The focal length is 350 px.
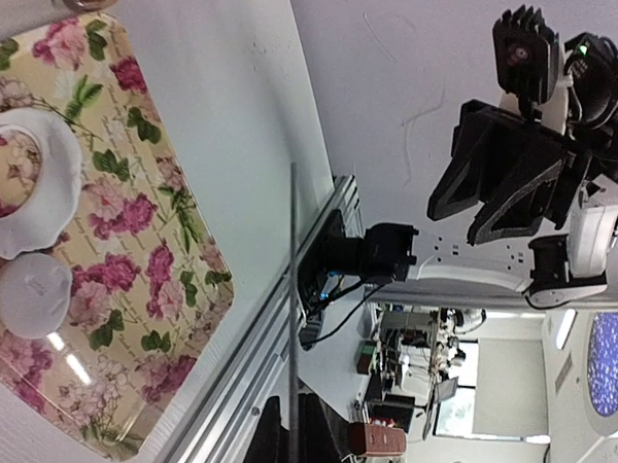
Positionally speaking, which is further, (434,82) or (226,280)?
(434,82)

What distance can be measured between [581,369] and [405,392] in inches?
88.24

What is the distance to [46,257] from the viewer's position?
0.175 metres

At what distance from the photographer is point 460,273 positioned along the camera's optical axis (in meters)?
0.470

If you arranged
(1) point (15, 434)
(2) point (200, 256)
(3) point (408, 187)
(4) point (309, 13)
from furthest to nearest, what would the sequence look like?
1. (3) point (408, 187)
2. (4) point (309, 13)
3. (2) point (200, 256)
4. (1) point (15, 434)

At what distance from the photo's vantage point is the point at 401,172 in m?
0.647

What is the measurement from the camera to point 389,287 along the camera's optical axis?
81.5 centimetres

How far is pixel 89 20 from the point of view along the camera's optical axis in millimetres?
182

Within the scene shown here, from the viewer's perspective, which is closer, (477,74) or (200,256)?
(200,256)

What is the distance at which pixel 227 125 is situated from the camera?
1.186ft

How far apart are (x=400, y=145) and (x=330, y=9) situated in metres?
0.272

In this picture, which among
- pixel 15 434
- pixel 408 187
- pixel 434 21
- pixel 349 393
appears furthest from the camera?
pixel 349 393

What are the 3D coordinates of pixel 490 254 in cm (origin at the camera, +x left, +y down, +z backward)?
(-26.6, 3.4, -46.7)

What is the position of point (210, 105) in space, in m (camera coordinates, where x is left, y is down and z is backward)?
(0.100, -0.129, -0.334)

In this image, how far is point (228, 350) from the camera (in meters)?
0.366

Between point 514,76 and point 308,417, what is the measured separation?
0.681ft

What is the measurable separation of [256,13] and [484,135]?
1.160ft

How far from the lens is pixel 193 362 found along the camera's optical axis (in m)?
0.292

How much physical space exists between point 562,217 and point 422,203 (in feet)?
1.543

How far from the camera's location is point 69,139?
0.169 m

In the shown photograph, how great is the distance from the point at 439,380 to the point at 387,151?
252.8 cm

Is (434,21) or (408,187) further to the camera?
(408,187)

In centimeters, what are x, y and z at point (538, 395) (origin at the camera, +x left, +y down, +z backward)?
(-341.7, 241.0, -405.6)
